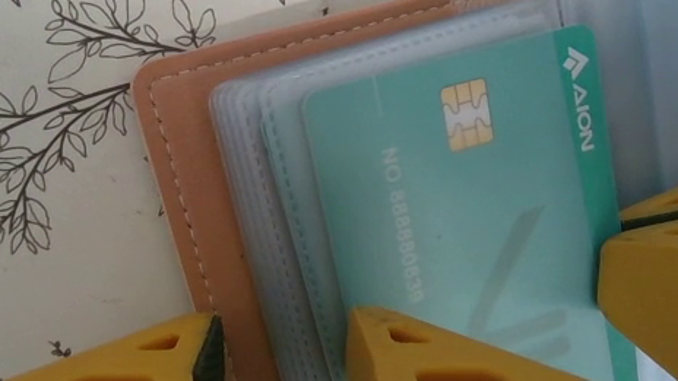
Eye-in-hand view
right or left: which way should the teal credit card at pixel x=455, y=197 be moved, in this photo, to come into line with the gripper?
left
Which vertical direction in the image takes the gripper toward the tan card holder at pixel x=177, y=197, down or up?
up
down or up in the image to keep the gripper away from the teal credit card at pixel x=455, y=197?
down
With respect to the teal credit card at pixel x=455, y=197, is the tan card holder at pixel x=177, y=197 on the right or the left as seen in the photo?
left
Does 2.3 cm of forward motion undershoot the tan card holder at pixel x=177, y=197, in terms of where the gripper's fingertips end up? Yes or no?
no
